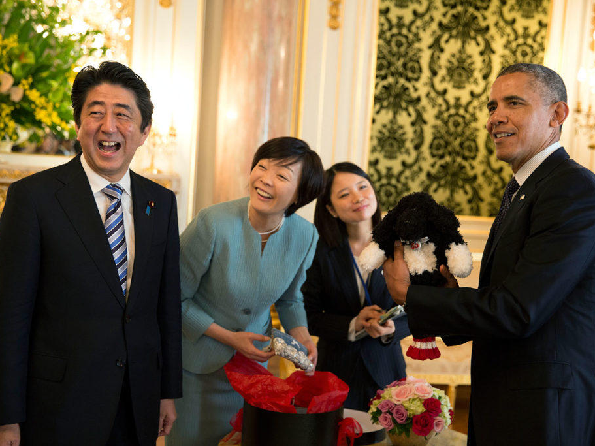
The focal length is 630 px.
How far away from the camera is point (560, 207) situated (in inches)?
61.1

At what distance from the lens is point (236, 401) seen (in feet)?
6.96

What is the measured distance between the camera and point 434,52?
5842 mm

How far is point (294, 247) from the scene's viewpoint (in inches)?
86.1

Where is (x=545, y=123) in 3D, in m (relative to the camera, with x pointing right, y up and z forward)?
(0.69, 0.28, 1.74)

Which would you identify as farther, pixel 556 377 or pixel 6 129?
pixel 6 129

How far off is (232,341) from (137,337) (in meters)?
0.39

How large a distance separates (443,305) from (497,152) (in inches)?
20.1

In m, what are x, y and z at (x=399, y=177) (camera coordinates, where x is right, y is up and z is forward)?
(0.95, 0.43, 5.86)

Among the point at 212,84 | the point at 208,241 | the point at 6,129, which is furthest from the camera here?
the point at 212,84

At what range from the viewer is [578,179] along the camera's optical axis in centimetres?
157

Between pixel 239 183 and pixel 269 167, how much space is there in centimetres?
282

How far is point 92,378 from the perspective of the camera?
163 centimetres

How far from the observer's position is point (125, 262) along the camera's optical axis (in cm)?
173

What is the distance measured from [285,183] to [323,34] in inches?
143

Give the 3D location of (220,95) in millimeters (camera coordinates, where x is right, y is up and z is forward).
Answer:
(-610, 1013, 4974)

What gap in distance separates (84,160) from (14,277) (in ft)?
1.26

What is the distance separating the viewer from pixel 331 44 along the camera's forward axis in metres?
5.39

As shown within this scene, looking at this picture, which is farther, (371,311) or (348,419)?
(371,311)

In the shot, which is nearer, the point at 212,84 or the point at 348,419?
the point at 348,419

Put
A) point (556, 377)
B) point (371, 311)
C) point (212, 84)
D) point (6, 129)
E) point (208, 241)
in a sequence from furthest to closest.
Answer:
1. point (212, 84)
2. point (6, 129)
3. point (371, 311)
4. point (208, 241)
5. point (556, 377)

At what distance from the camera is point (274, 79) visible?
4.88 metres

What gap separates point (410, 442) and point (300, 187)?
36.4 inches
